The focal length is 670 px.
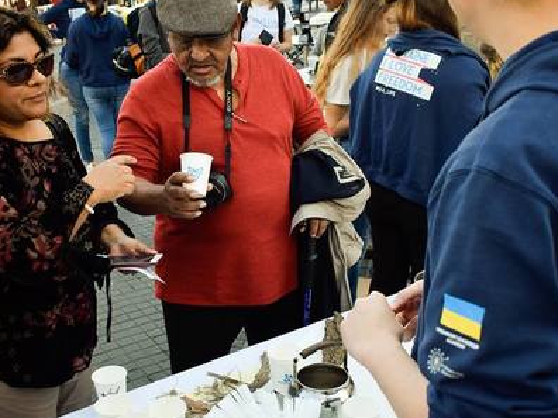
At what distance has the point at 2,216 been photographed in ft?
6.23

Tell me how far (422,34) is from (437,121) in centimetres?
41

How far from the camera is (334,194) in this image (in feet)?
8.41

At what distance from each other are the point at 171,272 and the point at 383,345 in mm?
1586

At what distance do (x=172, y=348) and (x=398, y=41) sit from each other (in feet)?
5.84

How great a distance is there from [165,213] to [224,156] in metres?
0.33

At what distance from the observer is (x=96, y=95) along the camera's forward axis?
6.82 m

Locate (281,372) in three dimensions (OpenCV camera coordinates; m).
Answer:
(0.01, 0.49, 1.96)

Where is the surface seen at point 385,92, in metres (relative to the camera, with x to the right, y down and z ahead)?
(0.52, -0.57, 3.31)

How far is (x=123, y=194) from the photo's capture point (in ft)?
7.21

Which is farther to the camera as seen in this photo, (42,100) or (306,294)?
(306,294)

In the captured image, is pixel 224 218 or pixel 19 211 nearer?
pixel 19 211

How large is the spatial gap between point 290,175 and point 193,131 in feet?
1.37

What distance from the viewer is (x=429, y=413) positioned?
92cm

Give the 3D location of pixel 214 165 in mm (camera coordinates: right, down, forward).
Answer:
(-236, -160, 2462)

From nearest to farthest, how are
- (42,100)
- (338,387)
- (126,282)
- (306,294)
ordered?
(338,387) → (42,100) → (306,294) → (126,282)

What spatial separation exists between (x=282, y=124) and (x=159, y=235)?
25.1 inches

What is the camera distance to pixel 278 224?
8.41 ft

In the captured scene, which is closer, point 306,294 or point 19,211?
point 19,211

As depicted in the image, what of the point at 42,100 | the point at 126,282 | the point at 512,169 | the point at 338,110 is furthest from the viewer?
the point at 126,282

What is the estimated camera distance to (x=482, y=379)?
823mm

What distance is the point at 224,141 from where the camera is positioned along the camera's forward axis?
96.7 inches

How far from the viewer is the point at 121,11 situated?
711 inches
